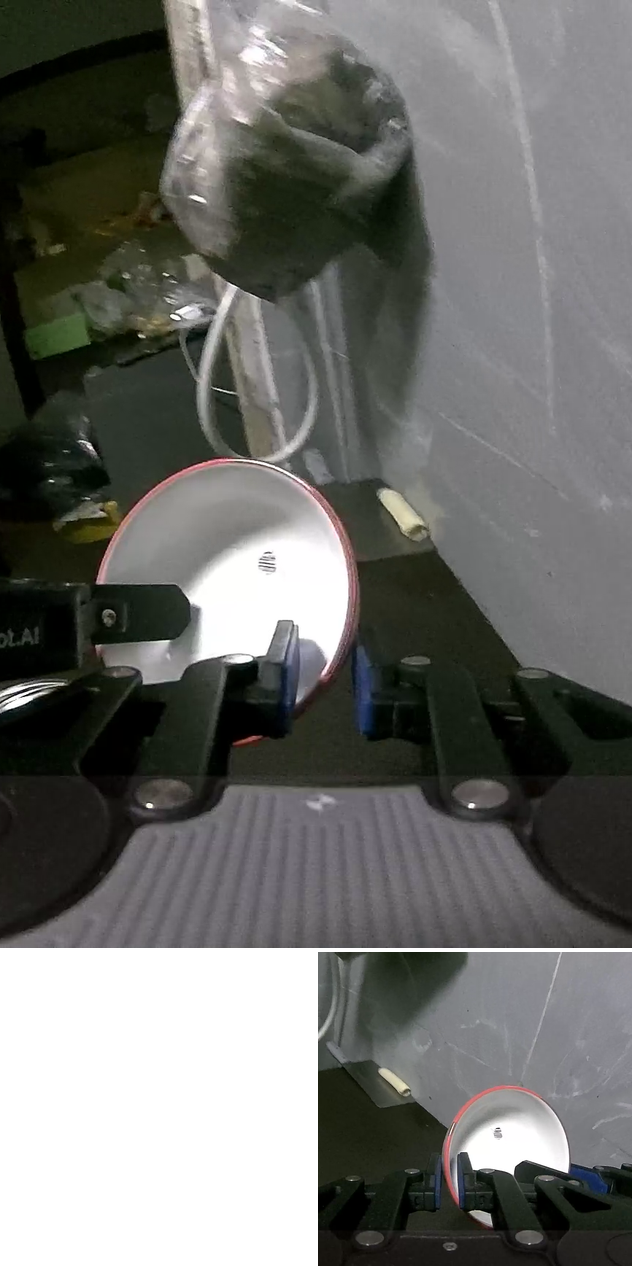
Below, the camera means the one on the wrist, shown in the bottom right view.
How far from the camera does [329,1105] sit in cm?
42.5

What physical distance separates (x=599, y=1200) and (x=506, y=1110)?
0.107 m

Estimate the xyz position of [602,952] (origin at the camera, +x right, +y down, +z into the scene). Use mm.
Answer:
(136, -158, 225)

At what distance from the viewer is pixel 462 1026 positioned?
381 millimetres

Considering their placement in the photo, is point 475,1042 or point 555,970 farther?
point 475,1042

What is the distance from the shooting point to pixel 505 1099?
17.5 cm

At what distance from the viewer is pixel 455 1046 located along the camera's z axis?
0.401 m

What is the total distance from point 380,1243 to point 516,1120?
0.457 ft

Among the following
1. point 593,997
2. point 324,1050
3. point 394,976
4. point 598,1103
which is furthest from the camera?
point 324,1050

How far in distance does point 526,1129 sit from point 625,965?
0.197 meters

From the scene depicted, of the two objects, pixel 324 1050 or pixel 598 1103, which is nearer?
pixel 598 1103

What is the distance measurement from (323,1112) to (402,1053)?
185 mm

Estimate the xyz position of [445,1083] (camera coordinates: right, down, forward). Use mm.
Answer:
(-48, -42, 439)

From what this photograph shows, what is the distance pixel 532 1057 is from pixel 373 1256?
0.301 m

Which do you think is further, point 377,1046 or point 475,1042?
point 377,1046

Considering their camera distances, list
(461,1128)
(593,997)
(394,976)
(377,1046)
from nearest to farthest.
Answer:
(461,1128)
(593,997)
(394,976)
(377,1046)

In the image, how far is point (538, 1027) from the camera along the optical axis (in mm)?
305

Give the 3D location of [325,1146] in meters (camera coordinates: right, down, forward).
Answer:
(-0.214, 0.058, 0.350)

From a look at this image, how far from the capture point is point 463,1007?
0.370m

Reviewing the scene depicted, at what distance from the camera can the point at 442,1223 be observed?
308 millimetres

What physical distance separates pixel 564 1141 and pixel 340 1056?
529 mm

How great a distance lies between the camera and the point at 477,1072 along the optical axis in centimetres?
38.8

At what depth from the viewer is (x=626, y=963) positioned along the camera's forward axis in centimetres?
21.4
